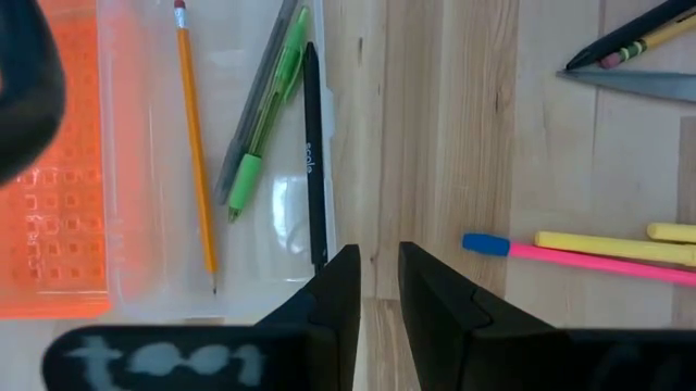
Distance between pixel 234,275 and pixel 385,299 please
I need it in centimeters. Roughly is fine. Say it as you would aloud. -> Ten centimetres
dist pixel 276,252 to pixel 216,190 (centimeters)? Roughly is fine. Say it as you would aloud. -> Six centimetres
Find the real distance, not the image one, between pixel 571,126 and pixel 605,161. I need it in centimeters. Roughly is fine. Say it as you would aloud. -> Three centimetres
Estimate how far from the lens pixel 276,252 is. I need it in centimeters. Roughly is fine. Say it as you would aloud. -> Twenty-two centimetres
